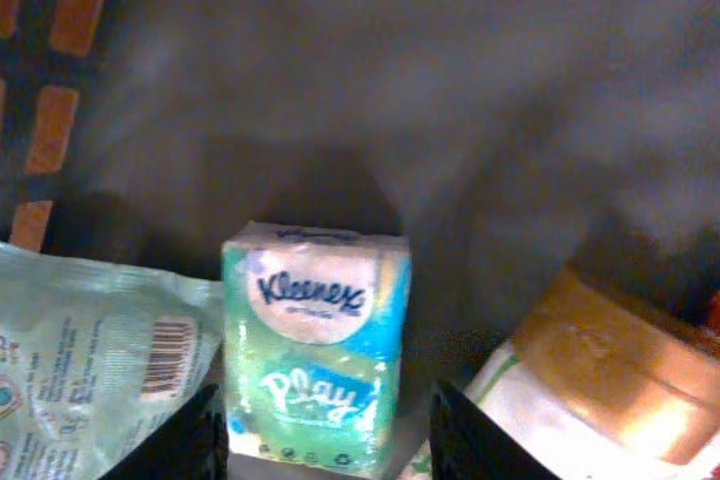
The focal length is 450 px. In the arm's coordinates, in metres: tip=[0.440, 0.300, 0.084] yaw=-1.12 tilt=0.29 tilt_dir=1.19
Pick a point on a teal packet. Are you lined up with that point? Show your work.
Teal packet: at (88, 336)
Going straight down, the gripper lands at: (349, 344)
Gap right in the picture ≈ -0.076 m
Gap up in the picture ≈ -0.001 m
Picture right, in the arm's axes = (cos(yaw), sin(yaw)) = (cos(-1.12), sin(-1.12)) = (0.436, -0.900)
Picture up, in the arm's axes = (-sin(yaw), cos(yaw)) = (0.900, 0.436)
Move = gap right × picture right + gap up × picture up = -0.076 × (0.436, -0.900) + (-0.001) × (0.900, 0.436) = (-0.034, 0.068) m
Target = tip + move = (0.440, 0.300) + (-0.034, 0.068) = (0.406, 0.368) m
Length of the move = √((-0.034)² + 0.068²) = 0.076 m
Lined up (within 0.02 m)? 0.076 ≥ 0.02, so no
